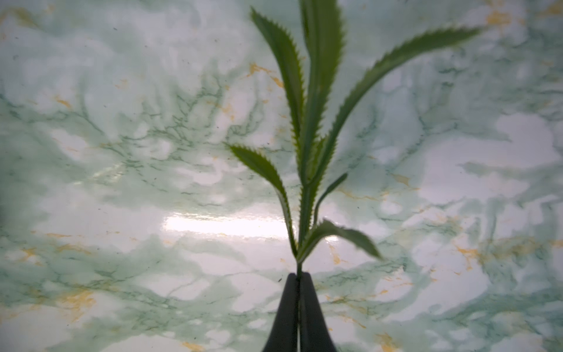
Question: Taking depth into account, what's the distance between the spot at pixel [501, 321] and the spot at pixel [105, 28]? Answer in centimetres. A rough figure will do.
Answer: 35

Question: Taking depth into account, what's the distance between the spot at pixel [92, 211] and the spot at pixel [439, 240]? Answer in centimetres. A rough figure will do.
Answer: 25

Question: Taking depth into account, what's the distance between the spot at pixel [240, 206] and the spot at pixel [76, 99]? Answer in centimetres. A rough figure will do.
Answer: 12

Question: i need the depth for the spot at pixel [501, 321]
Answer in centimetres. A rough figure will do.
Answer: 17

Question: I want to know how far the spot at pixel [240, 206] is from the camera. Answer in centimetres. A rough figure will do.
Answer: 14

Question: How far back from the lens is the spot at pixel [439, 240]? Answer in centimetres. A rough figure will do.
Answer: 15

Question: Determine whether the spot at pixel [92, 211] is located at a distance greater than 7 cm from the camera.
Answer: yes

